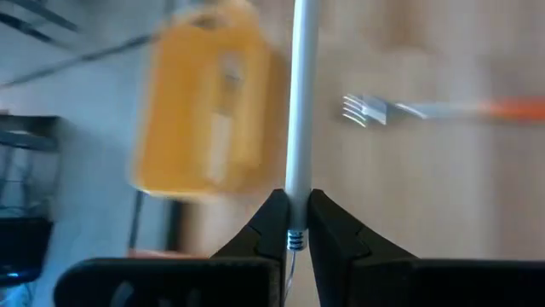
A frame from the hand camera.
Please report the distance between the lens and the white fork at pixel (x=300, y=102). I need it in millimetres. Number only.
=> 100
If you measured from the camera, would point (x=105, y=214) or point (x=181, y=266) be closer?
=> point (x=181, y=266)
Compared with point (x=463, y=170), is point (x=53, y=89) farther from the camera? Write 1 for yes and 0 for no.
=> 1
